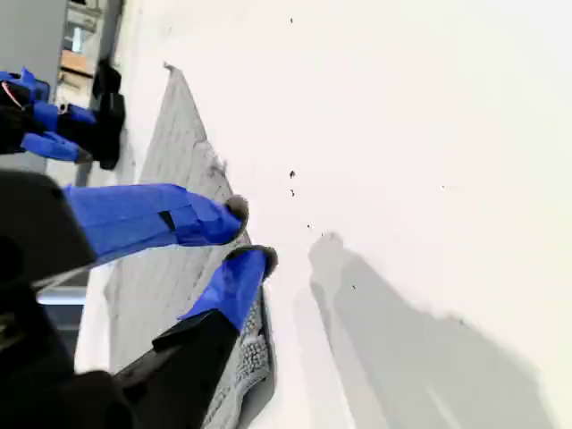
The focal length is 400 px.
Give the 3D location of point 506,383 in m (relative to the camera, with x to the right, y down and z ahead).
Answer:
(0.050, 0.039, 0.094)

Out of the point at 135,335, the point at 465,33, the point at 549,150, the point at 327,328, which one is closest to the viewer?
the point at 549,150

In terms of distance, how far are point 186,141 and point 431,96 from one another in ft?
0.802

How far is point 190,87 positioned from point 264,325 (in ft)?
0.746

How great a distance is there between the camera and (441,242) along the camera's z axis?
0.113m

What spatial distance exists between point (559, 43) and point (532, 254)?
48 millimetres

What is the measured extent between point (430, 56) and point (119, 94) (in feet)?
2.035

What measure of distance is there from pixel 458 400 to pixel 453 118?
0.248 feet

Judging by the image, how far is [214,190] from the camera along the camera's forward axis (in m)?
0.263

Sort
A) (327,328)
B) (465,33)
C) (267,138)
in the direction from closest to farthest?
(465,33)
(327,328)
(267,138)

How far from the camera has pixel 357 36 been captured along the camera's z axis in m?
0.153

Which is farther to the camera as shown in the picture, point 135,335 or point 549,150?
point 135,335

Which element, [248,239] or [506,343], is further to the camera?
[248,239]

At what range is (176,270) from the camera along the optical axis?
0.308m

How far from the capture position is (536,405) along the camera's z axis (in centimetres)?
8.8

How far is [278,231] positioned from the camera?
7.49 inches

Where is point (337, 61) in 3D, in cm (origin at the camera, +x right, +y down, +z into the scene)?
(1.9, -6.2, 16.3)

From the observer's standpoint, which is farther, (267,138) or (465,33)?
(267,138)

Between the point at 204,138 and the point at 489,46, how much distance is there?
0.719 ft

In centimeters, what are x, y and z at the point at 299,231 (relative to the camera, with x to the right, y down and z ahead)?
(0.5, 0.7, 17.5)

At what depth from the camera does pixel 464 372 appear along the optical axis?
0.340 ft

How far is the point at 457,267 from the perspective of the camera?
0.356ft

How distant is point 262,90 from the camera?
220 mm
